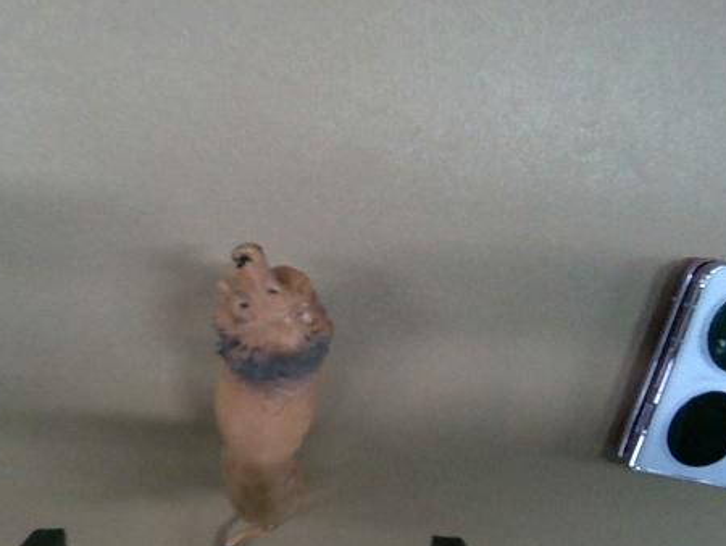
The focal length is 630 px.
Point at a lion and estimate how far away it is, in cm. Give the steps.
Location: (263, 403)
Opposite edges: (215, 399), (315, 399)
Apparent size = 315 - 215 = 100 px
Physical size ≈ 3.0 cm
Distance = focal length * physical size / apparent size = 630 * 3.0 / 100 = 18.9 cm
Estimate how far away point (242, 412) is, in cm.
18.6
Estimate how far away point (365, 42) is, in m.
0.21
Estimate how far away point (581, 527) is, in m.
0.26
